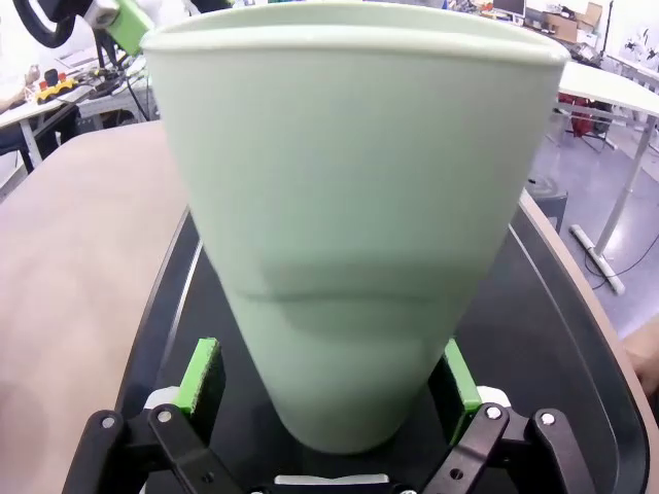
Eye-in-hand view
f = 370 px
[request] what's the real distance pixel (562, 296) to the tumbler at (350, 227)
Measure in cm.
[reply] 21
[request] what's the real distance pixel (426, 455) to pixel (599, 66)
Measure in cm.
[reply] 393
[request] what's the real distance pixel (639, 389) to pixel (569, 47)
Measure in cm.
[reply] 378
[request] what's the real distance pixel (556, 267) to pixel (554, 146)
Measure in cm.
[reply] 296
